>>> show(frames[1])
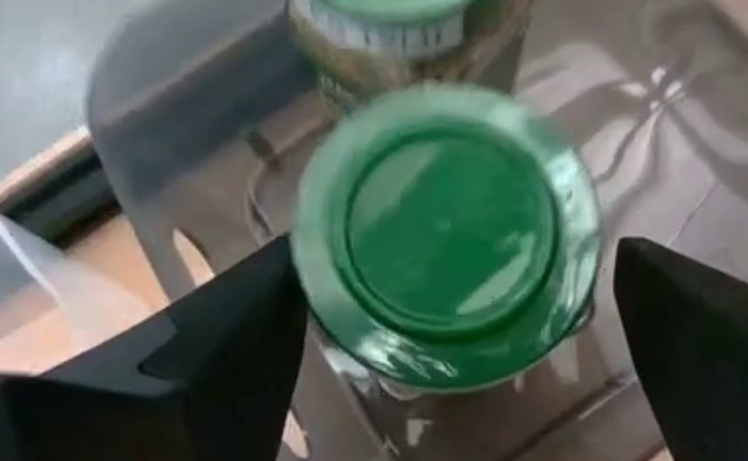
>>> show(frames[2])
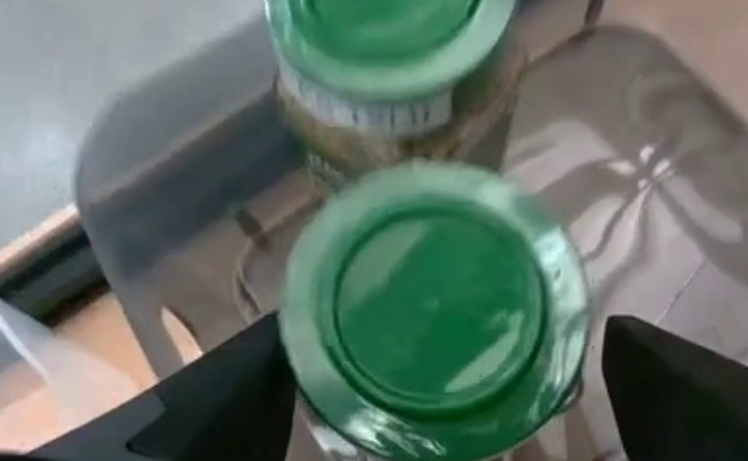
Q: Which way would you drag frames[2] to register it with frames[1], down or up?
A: Up
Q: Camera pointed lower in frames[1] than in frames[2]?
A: Yes
